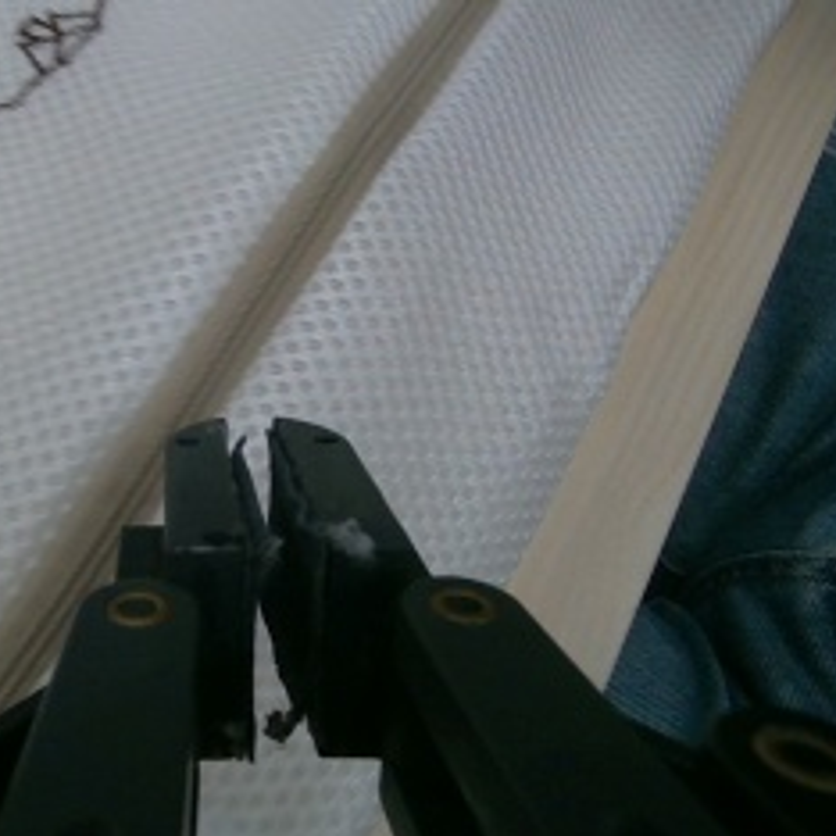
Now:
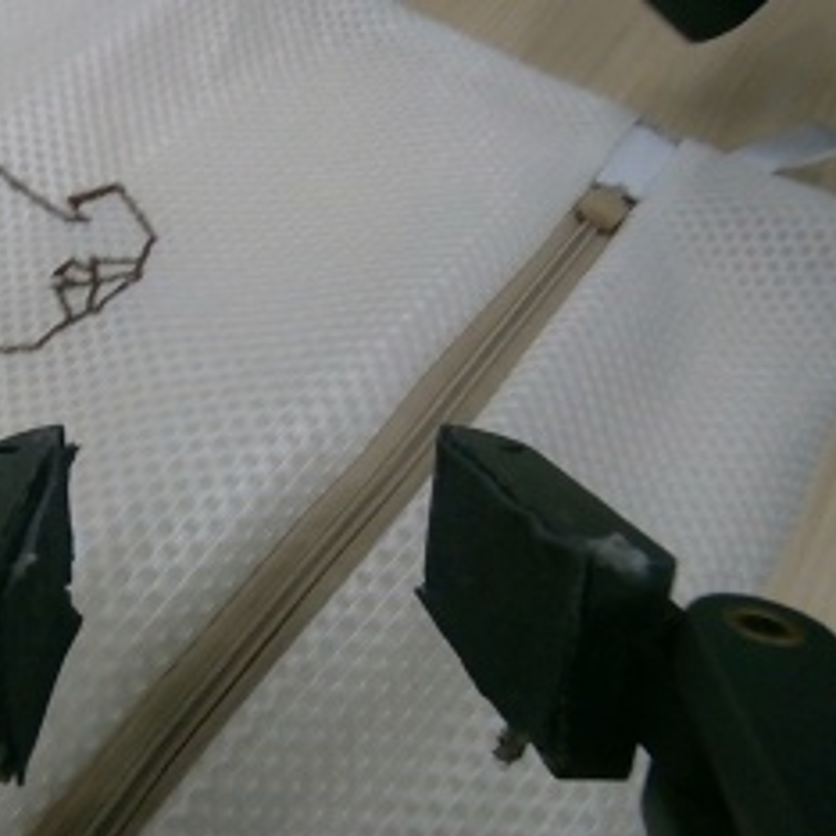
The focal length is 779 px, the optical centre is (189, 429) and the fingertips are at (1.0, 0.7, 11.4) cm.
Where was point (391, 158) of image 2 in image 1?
out of view
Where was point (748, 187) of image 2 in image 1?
out of view
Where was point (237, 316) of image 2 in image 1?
[199, 49]
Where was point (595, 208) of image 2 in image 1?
out of view
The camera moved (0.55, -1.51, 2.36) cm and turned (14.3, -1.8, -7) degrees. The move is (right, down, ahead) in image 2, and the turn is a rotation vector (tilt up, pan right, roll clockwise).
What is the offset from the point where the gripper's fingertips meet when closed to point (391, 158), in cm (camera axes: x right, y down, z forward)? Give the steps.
Same point in image 1: out of view, so can't triangulate
Estimated depth ~ 20.9 cm
Right of the camera = (x - centre x) * depth / focal length = (391 - 189) * 20.9 / 779 = 5.4 cm
Down from the camera = (y - centre y) * depth / focal length = (158 - 429) * 20.9 / 779 = -7.3 cm
Offset = (right, down, depth) - fingertips = (5.4, -7.3, 20.9) - (1.0, 0.7, 11.4) = (4.4, -8.0, 9.5) cm
If I closed now, would that point be between the fingertips? no
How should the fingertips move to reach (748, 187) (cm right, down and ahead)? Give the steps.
Same point in image 1: out of view, so can't triangulate
Estimated depth ~ 20.1 cm
Right of the camera ~ 14.6 cm
Down from the camera ~ -6.3 cm
Offset = (right, down, depth) - fingertips = (14.6, -6.3, 20.1) - (1.0, 0.7, 11.4) = (13.6, -7.0, 8.7) cm
If I closed now, would that point be between the fingertips? no
